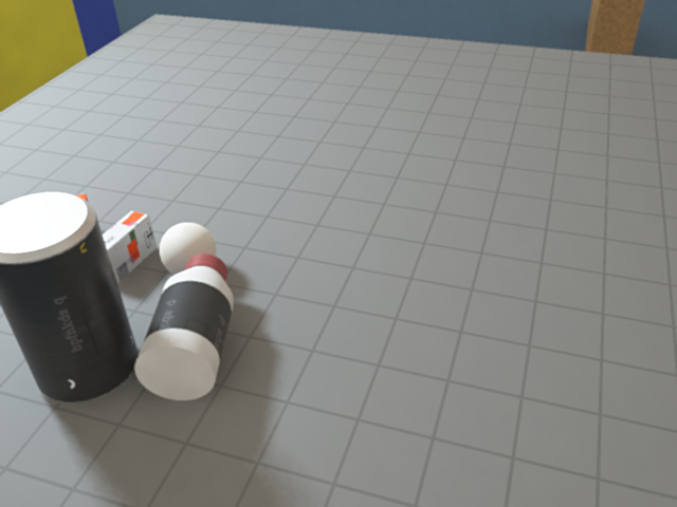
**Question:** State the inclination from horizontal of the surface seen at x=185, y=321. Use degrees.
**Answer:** 13 degrees

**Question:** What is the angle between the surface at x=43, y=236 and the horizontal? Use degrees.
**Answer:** 0 degrees

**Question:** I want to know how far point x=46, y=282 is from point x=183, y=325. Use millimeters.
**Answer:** 84mm

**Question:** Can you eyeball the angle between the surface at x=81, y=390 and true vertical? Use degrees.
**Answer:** 0 degrees

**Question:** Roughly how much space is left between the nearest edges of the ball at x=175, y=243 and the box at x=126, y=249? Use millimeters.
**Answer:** 24mm

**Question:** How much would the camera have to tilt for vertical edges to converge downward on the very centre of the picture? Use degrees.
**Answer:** 52 degrees

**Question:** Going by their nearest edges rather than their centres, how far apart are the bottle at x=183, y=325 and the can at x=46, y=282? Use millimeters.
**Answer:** 11mm

